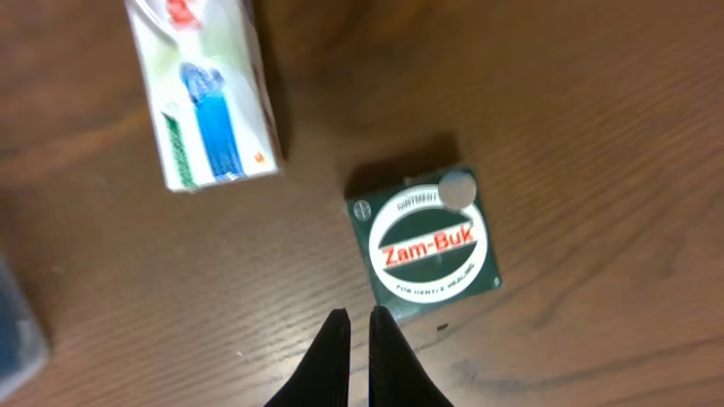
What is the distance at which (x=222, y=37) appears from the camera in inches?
6.03

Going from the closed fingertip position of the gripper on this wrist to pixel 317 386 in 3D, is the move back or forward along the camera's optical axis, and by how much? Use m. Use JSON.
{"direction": "back", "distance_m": 0.037}

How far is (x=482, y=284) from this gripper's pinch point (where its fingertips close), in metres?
0.104

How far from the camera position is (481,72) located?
0.619ft

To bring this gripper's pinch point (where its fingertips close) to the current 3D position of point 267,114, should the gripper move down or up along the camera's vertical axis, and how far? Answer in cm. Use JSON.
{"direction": "up", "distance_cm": 7.5}

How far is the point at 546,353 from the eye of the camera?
21.0 cm

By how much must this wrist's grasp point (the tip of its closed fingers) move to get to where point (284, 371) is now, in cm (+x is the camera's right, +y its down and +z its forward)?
(-4.2, 6.1, 11.2)

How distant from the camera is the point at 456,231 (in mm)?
173

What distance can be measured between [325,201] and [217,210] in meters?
0.057

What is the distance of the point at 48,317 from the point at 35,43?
0.144 meters

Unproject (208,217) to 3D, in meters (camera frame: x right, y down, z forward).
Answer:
(-0.080, 0.008, 0.195)

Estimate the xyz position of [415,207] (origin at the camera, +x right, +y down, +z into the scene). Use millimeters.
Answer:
(27, 3, 171)

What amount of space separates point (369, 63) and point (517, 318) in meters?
0.162

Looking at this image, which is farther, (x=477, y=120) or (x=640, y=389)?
(x=640, y=389)

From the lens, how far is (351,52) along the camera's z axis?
186mm

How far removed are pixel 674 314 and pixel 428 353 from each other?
14.4 cm

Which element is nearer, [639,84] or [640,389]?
[639,84]

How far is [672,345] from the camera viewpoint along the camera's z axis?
21.1 cm

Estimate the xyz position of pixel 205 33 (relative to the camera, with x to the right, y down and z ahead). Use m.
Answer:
(-0.064, -0.070, 0.152)

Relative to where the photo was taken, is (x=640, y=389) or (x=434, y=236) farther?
(x=640, y=389)

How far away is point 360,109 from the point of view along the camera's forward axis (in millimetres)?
189

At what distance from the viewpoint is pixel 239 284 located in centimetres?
20.0

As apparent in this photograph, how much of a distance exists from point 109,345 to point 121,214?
2.95 inches

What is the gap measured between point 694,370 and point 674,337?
0.080 ft

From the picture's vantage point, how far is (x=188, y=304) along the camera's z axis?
20.0cm
